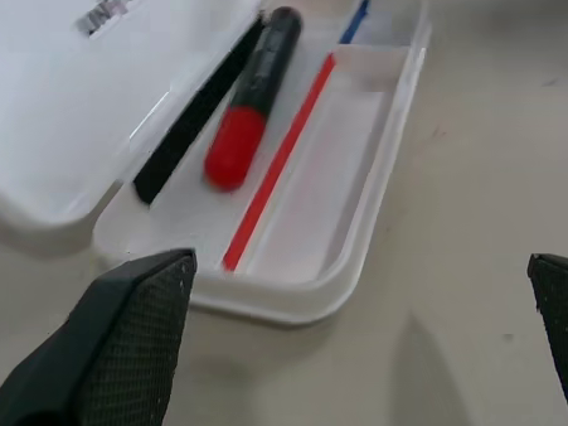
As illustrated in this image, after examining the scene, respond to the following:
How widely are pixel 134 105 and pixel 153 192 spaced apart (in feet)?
0.116

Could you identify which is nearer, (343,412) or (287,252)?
(343,412)

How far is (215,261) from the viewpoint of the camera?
16.6cm

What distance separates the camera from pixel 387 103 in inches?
8.40

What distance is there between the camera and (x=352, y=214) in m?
0.174

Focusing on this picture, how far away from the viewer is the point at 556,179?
17.0 centimetres

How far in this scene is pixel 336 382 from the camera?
13.5cm

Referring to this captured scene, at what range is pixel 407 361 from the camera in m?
0.135

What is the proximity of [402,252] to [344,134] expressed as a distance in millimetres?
66

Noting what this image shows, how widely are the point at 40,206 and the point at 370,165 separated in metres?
0.113

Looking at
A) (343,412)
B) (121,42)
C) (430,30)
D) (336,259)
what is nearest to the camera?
(343,412)

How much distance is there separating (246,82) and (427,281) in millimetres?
109

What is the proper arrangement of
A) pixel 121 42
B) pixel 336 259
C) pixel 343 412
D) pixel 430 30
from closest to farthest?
pixel 343 412
pixel 336 259
pixel 121 42
pixel 430 30

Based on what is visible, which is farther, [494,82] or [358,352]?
[494,82]

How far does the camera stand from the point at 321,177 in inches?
7.50

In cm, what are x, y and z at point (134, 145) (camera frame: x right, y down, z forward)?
(-5.4, -2.4, 18.6)

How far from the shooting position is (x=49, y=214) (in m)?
0.157

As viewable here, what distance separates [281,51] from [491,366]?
158 mm

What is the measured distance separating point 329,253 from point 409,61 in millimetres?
96

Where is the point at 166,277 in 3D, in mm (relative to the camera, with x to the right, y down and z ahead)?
(-21, 12, 90)

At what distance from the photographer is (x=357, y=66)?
0.227 m

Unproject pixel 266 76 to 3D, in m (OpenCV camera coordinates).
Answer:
(-0.007, -0.056, 0.207)

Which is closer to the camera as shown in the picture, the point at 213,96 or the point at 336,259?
the point at 336,259
